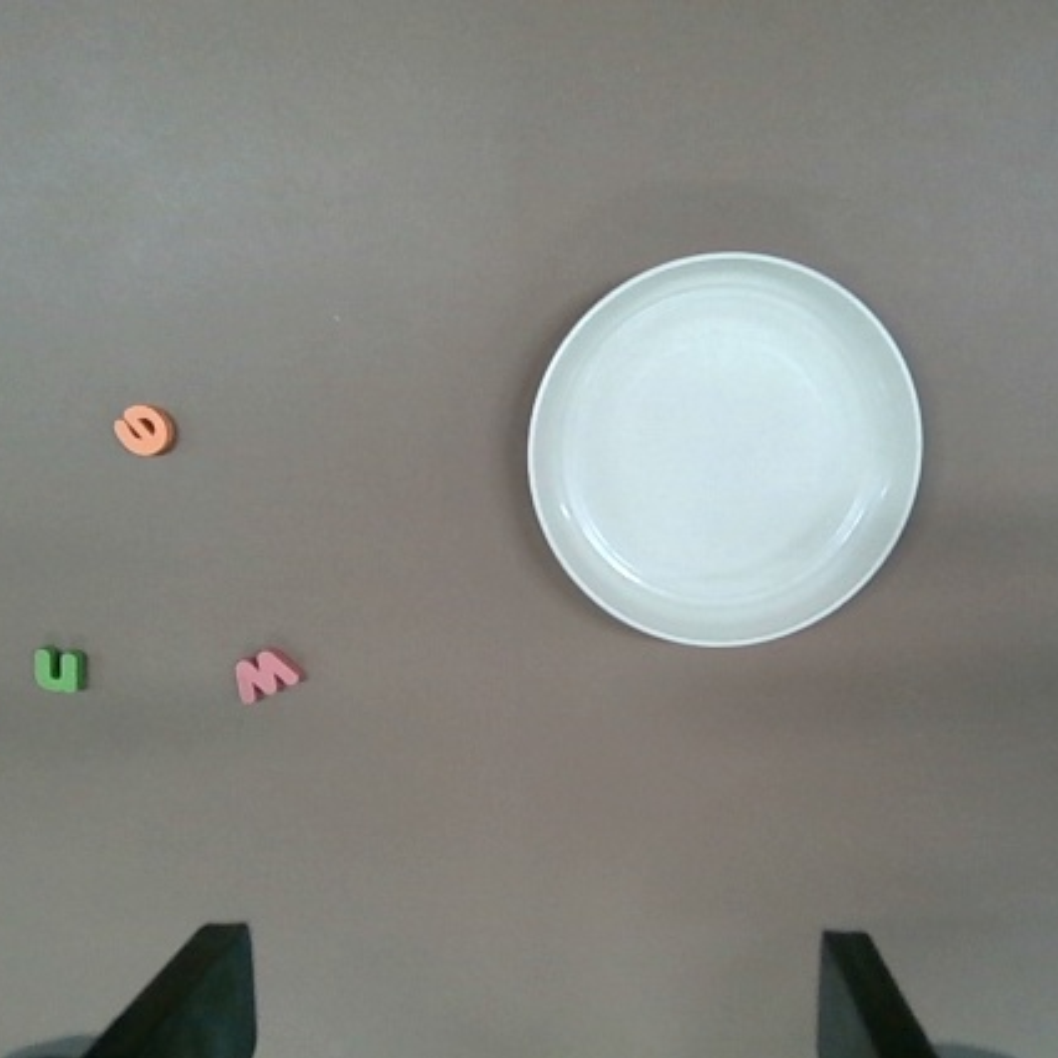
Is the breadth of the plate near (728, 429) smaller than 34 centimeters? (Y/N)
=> Y
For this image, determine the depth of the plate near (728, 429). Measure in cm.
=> 49.9 centimeters, roughly.
